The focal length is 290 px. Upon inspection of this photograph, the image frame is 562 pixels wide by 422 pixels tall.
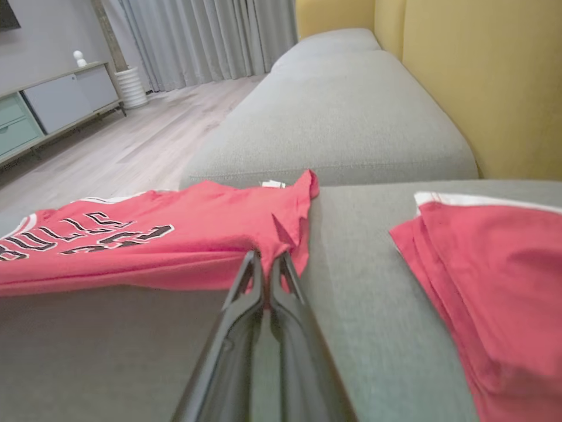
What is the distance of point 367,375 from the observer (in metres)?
0.162

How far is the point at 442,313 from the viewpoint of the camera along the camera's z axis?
0.177 m

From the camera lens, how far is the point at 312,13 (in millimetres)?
2300

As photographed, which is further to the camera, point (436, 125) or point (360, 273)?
point (436, 125)

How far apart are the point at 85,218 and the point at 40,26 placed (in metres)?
3.104

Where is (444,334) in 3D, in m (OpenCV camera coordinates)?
(0.101, 0.077, 0.178)

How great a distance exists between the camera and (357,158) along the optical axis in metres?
0.493

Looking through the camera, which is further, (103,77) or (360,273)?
(103,77)

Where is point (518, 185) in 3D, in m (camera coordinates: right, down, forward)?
(0.267, -0.028, 0.335)

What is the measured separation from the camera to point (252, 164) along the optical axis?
536mm

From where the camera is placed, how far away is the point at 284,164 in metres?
0.521

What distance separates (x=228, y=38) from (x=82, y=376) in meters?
3.723

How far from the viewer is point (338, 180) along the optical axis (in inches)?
19.47

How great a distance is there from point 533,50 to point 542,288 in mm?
377

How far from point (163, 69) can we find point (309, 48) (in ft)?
8.495

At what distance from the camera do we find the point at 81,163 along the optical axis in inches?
73.09

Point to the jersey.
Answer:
(123,246)

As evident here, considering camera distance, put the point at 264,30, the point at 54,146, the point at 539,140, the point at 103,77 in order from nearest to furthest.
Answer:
the point at 539,140, the point at 54,146, the point at 103,77, the point at 264,30
